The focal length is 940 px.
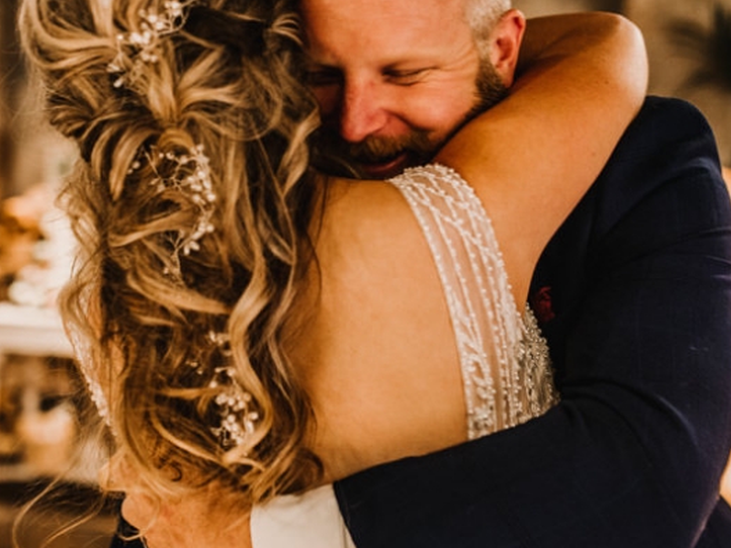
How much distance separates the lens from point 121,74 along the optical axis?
89 cm

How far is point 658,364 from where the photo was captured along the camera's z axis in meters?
0.89

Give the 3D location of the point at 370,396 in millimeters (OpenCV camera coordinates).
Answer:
(4, 117, 902)

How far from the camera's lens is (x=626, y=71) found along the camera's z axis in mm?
1150

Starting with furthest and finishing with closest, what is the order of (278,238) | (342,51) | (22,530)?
(22,530) → (342,51) → (278,238)

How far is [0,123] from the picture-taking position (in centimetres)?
581

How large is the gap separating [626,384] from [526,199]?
21 cm

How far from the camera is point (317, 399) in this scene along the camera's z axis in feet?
3.01

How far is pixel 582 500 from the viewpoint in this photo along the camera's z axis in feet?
2.64

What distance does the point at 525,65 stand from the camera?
1.31m

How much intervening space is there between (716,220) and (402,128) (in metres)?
0.37

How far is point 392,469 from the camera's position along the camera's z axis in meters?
0.84

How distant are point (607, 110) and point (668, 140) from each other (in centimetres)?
9

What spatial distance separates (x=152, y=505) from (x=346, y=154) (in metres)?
0.47

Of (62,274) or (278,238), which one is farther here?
(62,274)

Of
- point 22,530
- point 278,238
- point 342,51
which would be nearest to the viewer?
point 278,238

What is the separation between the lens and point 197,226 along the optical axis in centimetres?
86

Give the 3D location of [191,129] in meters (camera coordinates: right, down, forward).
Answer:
(-0.16, -0.13, 0.86)

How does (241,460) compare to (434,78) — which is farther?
(434,78)

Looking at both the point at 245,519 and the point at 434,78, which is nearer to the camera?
the point at 245,519

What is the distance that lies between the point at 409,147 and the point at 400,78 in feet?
0.28

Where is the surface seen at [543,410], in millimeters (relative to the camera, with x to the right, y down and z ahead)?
(200, 155, 1083)

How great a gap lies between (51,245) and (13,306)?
1.40 feet
